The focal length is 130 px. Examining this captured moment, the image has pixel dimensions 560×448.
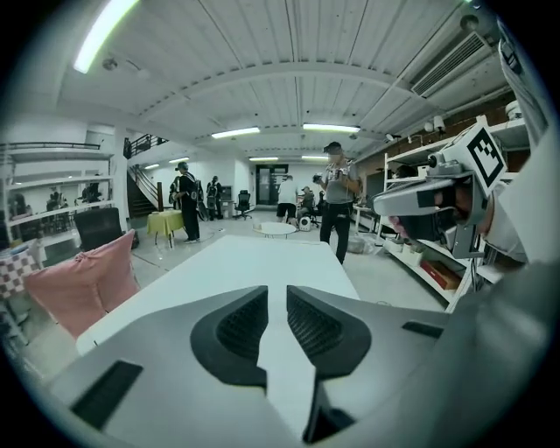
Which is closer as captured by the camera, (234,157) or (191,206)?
(191,206)

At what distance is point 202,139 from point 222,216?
3.016 meters

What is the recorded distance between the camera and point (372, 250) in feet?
7.779

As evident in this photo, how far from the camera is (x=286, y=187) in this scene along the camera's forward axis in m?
3.617

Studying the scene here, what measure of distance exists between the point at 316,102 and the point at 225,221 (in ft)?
14.631

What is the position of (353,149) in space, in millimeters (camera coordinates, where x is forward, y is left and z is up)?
(4531, -3042, 2852)

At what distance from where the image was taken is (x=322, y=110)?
7.996 ft

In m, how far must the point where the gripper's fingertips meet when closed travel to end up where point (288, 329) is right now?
0.227

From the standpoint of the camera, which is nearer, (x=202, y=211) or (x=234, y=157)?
(x=202, y=211)

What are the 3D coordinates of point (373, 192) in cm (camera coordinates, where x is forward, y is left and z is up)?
(333.3, -276.0, 81.7)

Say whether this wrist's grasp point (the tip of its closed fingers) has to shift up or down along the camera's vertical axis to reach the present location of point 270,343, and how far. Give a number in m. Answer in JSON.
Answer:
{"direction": "down", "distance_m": 0.193}

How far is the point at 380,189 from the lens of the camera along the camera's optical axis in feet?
9.780

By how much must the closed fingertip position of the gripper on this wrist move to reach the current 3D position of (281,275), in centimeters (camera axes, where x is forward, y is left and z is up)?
(33.4, -0.3, -14.0)

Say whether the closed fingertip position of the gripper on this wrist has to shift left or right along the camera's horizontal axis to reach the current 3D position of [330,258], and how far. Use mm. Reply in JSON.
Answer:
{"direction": "right", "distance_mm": 225}

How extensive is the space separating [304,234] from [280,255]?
318.9 cm

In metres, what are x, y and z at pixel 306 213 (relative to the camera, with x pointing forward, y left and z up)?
(4.456, -0.975, 0.243)

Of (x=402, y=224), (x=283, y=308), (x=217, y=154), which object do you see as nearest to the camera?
(x=402, y=224)

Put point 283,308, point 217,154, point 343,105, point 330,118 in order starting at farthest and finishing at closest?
point 217,154 > point 330,118 > point 343,105 > point 283,308

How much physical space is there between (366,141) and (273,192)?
158.23 inches

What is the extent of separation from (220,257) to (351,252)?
271.6 cm

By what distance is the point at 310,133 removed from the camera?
3390 mm

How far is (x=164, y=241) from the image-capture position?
8.478 feet

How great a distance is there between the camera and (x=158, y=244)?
237.2cm

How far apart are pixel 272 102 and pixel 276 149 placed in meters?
2.872

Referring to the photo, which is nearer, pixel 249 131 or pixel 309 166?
pixel 249 131

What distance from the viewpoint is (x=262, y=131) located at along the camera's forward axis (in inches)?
136.30

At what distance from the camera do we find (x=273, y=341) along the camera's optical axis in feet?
0.695
